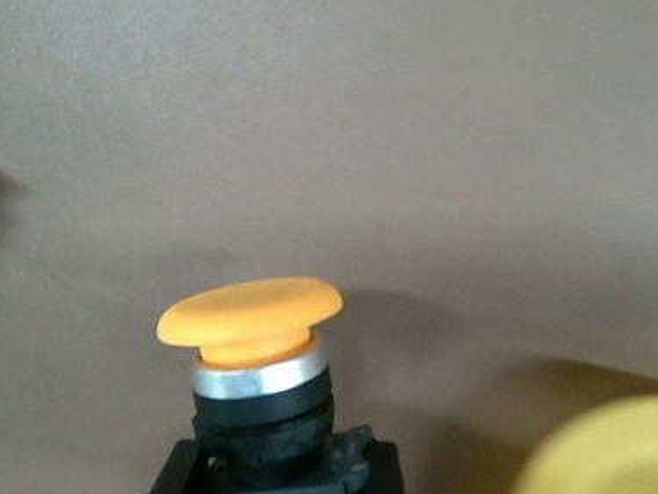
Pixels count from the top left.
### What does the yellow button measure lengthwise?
0.040 m

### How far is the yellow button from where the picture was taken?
0.143 m

